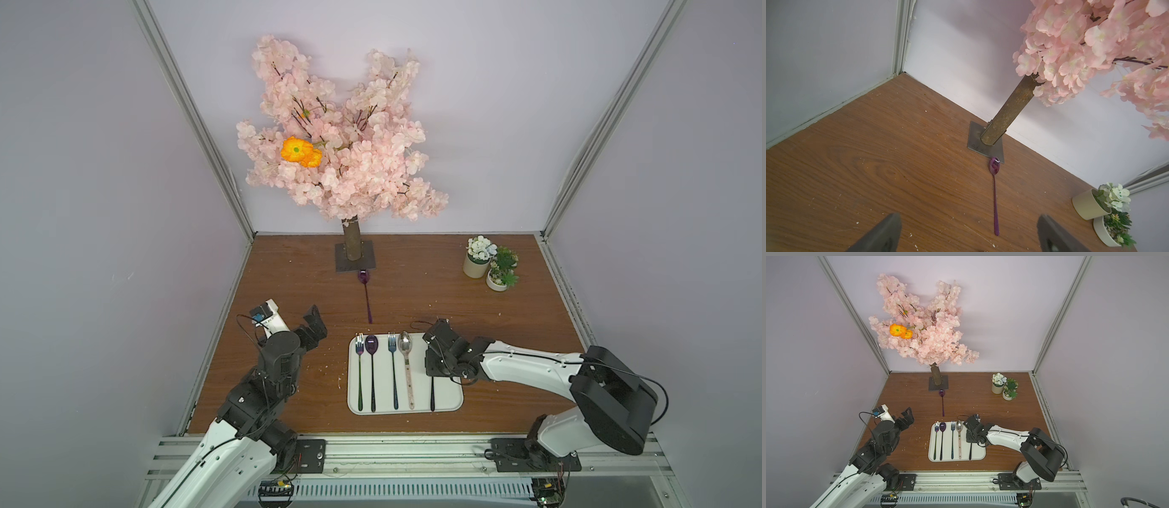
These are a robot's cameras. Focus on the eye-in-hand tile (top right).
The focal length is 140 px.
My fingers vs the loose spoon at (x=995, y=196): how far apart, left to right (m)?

right by 0.079

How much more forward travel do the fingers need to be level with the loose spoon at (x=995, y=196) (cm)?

23.2

